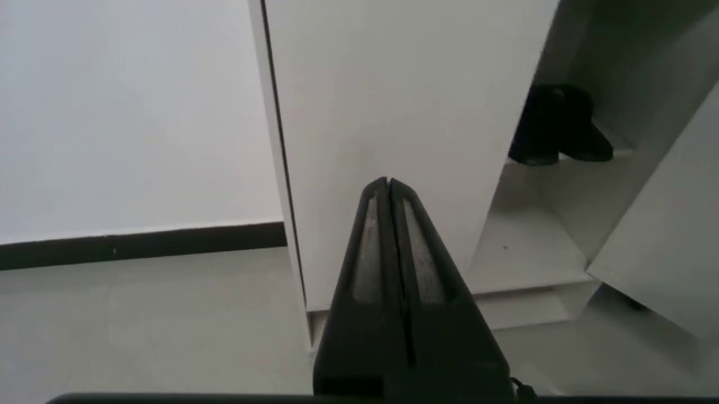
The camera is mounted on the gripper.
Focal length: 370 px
Say the depth of point column 648, row 146. Answer in cm. Write numbers in words.
Forty-eight centimetres.

Say the depth of the shelf at column 528, row 184. Answer in cm. Write numbers in words.
Seventy-four centimetres.

Say the depth of point column 556, row 58. Answer in cm. Write numbers in words.
Sixty-one centimetres.

Say the depth of point column 622, row 110. Answer in cm. Write numbers in words.
Fifty-two centimetres.

Say the depth of point column 511, row 203. Answer in cm. Write numbers in words.
Seventy-one centimetres.

